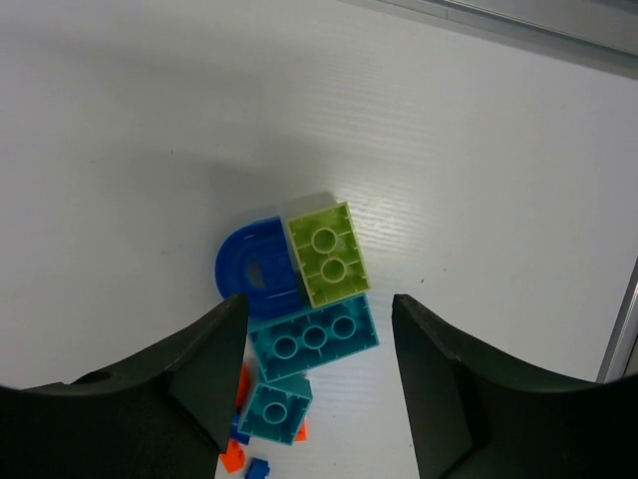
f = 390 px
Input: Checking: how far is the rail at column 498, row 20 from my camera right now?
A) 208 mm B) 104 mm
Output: A) 208 mm
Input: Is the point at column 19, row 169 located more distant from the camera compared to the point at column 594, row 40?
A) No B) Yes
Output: A) No
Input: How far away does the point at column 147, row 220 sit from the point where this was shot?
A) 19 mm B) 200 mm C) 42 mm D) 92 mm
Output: B) 200 mm
